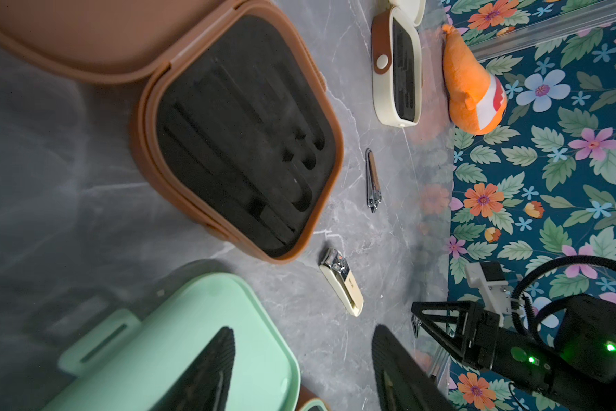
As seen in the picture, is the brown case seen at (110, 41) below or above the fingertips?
above
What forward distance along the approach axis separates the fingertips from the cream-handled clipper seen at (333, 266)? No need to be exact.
8 cm
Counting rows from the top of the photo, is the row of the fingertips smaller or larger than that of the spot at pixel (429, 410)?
smaller
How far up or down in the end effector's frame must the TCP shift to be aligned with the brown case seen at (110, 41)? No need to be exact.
up by 10 cm
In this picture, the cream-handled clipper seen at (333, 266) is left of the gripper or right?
right
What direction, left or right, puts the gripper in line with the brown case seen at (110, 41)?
left
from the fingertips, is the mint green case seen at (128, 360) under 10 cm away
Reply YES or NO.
YES
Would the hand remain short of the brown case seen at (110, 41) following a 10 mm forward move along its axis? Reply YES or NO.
YES
